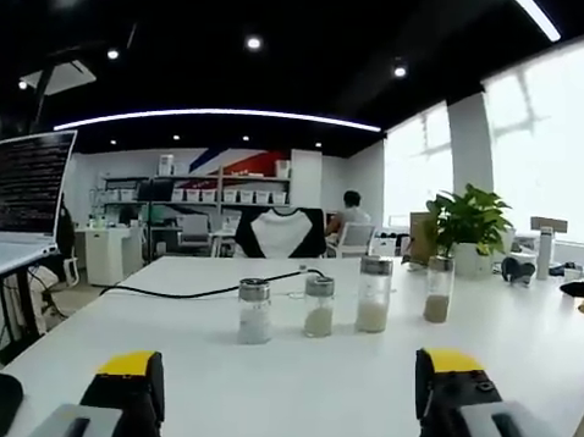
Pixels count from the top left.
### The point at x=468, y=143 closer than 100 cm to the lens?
No

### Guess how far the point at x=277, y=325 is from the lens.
Its depth is about 41 cm.

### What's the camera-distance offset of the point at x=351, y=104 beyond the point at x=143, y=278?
It's 315 cm deeper.

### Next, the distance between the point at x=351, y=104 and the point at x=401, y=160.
That's roughly 122 cm.

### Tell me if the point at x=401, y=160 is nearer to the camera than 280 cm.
No

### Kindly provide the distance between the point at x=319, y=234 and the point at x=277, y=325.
Roughly 89 cm.

